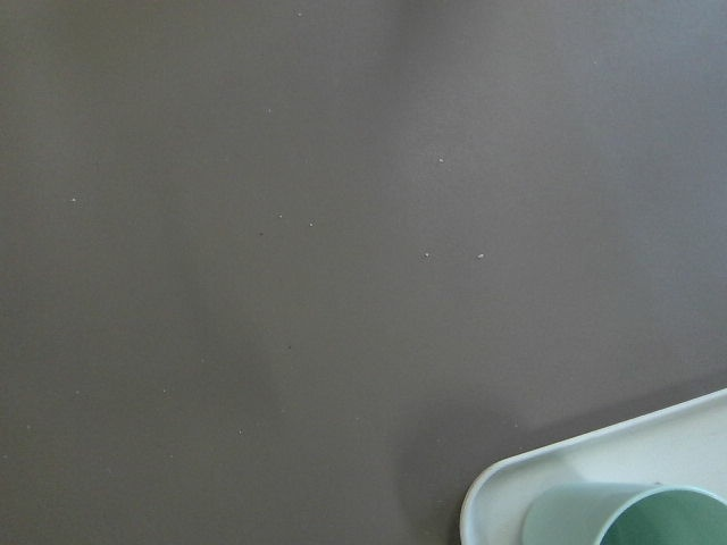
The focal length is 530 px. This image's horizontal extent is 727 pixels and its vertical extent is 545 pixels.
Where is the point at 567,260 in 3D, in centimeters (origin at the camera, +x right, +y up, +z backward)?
(11.9, 0.9, -30.8)

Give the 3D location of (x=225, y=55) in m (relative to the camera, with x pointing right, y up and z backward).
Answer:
(-0.082, 0.131, -0.313)

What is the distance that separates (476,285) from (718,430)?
6.21 inches

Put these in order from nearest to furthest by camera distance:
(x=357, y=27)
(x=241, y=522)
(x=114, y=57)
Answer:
(x=241, y=522) → (x=114, y=57) → (x=357, y=27)

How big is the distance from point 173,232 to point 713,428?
318 mm

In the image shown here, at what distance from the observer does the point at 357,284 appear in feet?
0.95

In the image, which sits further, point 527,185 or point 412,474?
point 527,185

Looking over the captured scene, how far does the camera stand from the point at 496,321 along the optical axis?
0.966 ft

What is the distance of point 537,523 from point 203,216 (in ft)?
0.75

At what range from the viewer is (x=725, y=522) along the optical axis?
0.21m

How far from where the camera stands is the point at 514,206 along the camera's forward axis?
0.31m

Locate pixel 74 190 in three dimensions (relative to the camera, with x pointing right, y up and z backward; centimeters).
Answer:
(-15.5, 4.6, -28.3)

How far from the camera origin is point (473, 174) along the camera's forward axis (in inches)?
12.35

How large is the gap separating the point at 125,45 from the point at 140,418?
0.692 ft

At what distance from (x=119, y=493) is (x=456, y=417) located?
0.558 ft

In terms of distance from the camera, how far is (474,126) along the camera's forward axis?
321 millimetres

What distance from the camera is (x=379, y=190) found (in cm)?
30.4

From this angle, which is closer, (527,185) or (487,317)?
(487,317)

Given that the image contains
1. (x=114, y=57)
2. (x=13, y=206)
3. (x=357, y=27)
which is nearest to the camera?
(x=13, y=206)

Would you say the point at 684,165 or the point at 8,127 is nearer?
the point at 8,127

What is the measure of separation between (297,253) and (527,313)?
5.25 inches

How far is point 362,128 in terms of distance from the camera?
1.024ft

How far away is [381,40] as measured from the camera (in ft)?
1.07
